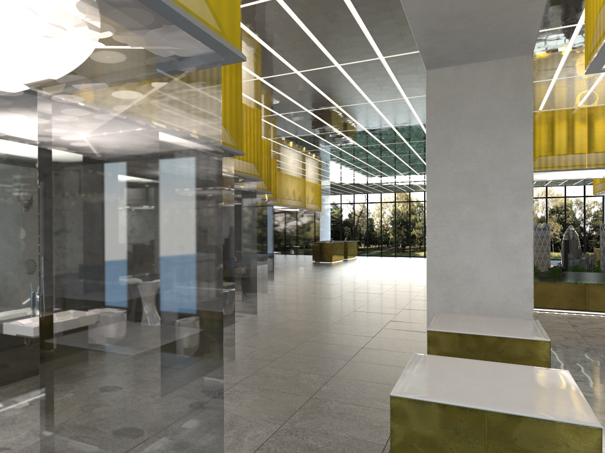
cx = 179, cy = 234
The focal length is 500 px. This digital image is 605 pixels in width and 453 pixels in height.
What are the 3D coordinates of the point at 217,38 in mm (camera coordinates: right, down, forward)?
(289, -1477, 3790)

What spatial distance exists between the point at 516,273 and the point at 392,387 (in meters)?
3.08

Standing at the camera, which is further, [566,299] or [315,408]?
[566,299]

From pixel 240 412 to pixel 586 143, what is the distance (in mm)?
13993

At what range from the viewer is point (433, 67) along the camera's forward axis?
29.8ft

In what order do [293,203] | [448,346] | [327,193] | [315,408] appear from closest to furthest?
[448,346], [315,408], [293,203], [327,193]

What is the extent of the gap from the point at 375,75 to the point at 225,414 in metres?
8.40

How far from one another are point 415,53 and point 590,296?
10.1 metres

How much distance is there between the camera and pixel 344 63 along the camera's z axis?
10.5m

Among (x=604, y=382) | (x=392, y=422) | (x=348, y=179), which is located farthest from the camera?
(x=348, y=179)

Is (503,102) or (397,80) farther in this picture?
(397,80)

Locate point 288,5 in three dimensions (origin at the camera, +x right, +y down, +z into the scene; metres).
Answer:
(1.68, -3.52, 7.74)

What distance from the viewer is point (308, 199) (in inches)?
1387

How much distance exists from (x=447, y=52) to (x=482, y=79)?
1031 mm

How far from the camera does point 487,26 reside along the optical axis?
7265 millimetres

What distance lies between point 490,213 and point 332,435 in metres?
5.29

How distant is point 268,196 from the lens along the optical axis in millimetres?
23542

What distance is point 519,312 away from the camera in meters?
8.53

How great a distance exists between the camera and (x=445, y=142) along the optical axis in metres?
9.08

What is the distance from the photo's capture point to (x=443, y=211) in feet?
29.9

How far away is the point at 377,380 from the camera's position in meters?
8.12

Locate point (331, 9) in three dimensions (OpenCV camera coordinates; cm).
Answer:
(239, -353, 791)
